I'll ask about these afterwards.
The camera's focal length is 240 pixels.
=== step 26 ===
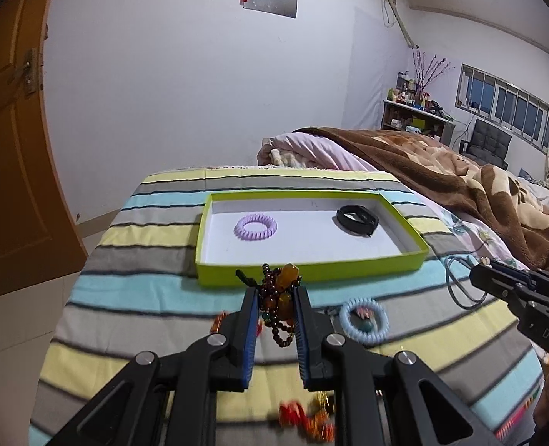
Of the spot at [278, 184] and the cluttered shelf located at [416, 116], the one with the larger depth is the cluttered shelf located at [416, 116].
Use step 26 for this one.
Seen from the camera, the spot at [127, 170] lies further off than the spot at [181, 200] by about 69.7 cm.
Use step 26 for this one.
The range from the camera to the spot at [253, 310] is 9.8 cm.
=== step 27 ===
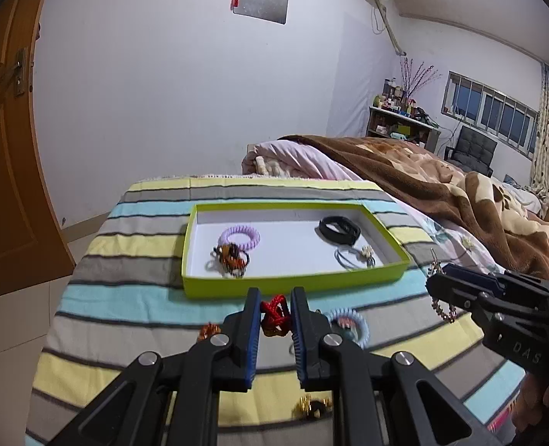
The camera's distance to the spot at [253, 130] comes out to 146.7 cm.
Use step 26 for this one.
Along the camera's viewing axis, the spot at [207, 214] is 29.6 cm out.
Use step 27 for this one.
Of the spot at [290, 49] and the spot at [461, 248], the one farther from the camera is the spot at [290, 49].
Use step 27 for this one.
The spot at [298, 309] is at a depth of 9.7 cm.
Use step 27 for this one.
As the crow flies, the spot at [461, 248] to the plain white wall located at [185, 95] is 134.5 cm.
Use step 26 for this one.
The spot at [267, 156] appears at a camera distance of 83.1 cm.
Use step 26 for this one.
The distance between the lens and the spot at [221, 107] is 121.6 cm.
